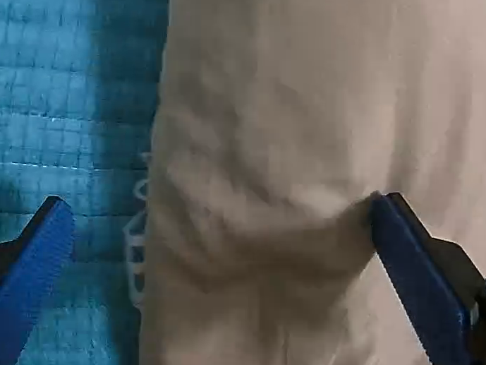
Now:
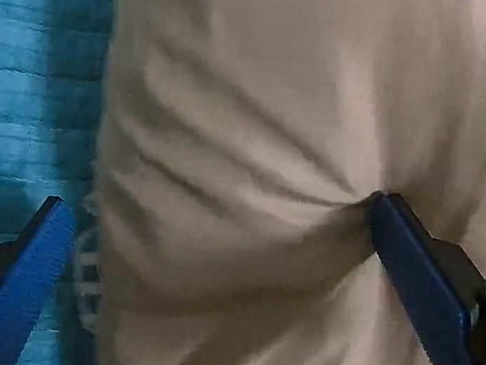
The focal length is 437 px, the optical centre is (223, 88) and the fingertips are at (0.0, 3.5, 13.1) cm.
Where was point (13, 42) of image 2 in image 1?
[71, 46]
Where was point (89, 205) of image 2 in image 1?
[140, 191]
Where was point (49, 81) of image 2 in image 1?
[103, 81]
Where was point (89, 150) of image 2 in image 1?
[140, 141]
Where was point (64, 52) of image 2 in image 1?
[118, 55]
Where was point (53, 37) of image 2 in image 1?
[107, 41]
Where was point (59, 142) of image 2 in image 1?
[110, 135]
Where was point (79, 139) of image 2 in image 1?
[130, 132]
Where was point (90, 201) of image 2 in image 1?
[141, 187]
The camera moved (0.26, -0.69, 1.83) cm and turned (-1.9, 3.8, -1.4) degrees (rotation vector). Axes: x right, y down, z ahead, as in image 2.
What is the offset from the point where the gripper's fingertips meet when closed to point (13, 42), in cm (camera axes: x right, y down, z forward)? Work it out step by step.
Match in image 1: (71, 46)
Lens distortion: too large to triangulate
Depth by eye: about 13.6 cm
Right of the camera: about -7.2 cm
Down from the camera: about -1.6 cm
From the fingertips = (right, down, depth) - fingertips = (-7.2, -1.6, 13.6) - (0.0, 3.5, 13.1) = (-7.2, -5.1, 0.5) cm
Would the fingertips close on that exact spot? no
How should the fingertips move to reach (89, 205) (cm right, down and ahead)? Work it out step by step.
Match in image 1: (140, 191)
Lens distortion: too large to triangulate
Depth by eye: about 14.1 cm
Right of the camera: about -4.6 cm
Down from the camera: about 4.0 cm
From the fingertips = (right, down, depth) - fingertips = (-4.6, 4.0, 14.1) - (0.0, 3.5, 13.1) = (-4.6, 0.5, 1.0) cm
Would the fingertips close on that exact spot? maybe
